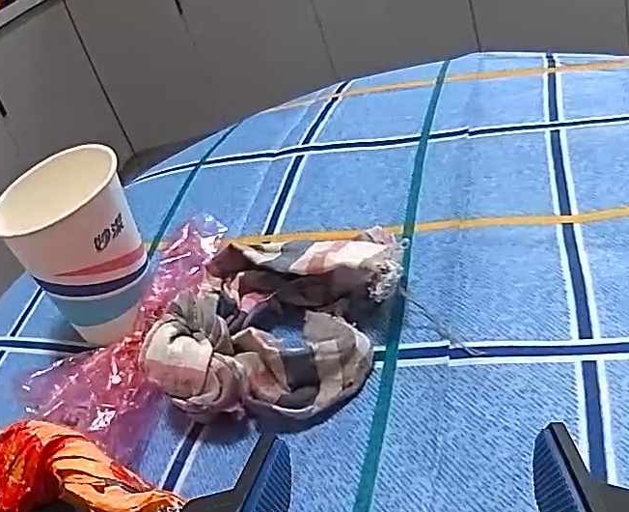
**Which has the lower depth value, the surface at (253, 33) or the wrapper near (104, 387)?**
That would be the wrapper near (104, 387).

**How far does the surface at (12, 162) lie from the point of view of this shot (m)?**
1.574 m or so.

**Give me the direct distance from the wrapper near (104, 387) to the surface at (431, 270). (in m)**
roughly 0.150 m

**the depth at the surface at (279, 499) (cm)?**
It's about 11.0 cm away.

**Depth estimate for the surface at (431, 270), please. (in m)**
Depth: 0.262 m.

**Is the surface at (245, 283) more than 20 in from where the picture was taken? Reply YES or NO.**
NO

